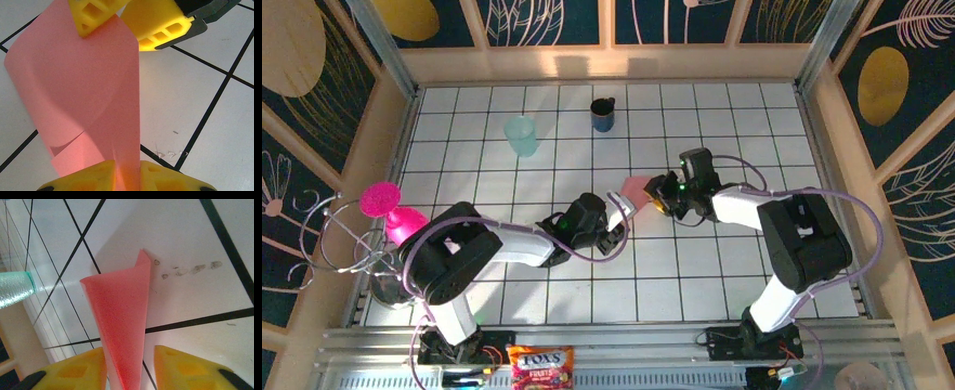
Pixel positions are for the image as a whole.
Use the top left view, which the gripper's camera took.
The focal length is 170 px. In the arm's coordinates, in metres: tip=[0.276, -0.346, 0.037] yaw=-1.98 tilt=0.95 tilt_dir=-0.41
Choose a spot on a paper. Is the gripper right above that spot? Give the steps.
Paper: pixel (80, 87)
Spot straight below the gripper: (126, 168)
Error right in the picture ≈ -0.032 m
Error up in the picture ≈ 0.053 m
Picture right, in the arm's axes = (cos(yaw), sin(yaw)) = (cos(-1.98), sin(-1.98)) = (-0.398, -0.917)
Picture up, in the arm's axes = (-sin(yaw), cos(yaw)) = (0.917, -0.398)
Move = error right × picture right + error up × picture up = -0.032 × (-0.398, -0.917) + 0.053 × (0.917, -0.398) = (0.061, 0.008) m
Target = tip + move = (0.276, -0.346) + (0.061, 0.008) = (0.337, -0.338) m
Length of the move = √(0.061² + 0.008²) = 0.062 m
Lined up (within 0.02 m)? 0.062 ≥ 0.02, so no
